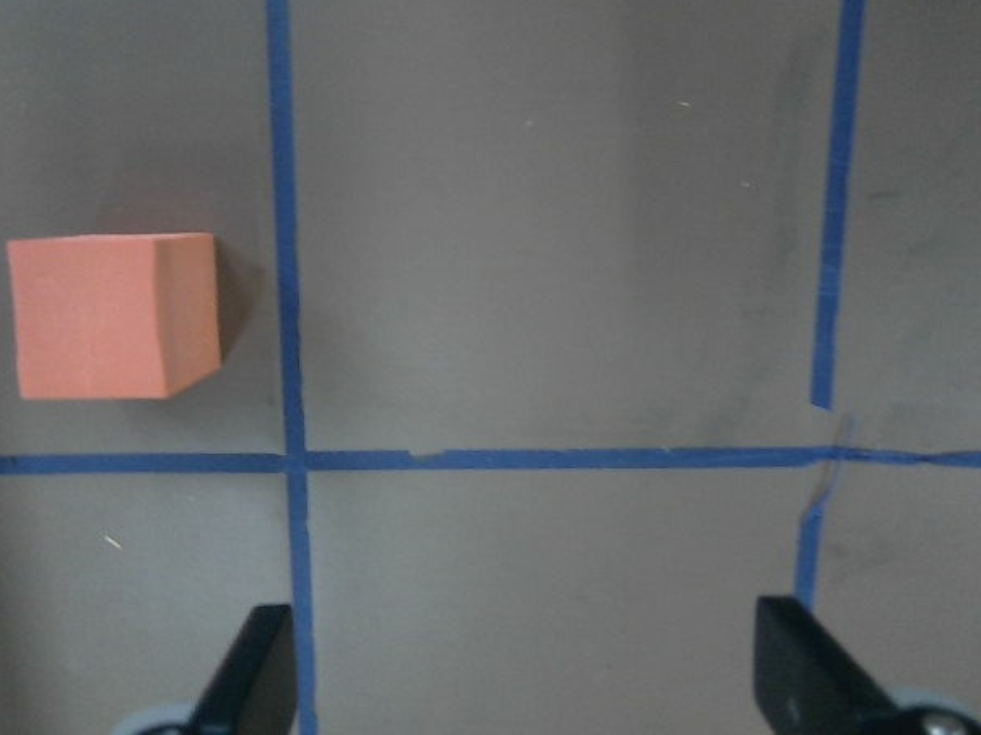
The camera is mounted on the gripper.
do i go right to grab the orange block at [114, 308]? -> no
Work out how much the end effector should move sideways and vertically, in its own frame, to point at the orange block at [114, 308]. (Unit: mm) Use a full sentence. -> The in-plane displacement from the gripper axis to the orange block at [114, 308] amounts to 148 mm left and 59 mm up.
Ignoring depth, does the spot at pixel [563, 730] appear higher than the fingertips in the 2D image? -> No.
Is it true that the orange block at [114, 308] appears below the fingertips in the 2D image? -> No.
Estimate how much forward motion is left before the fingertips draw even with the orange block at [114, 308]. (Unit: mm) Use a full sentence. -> The remaining forward travel before the fingers are even with the orange block at [114, 308] is 136 mm.
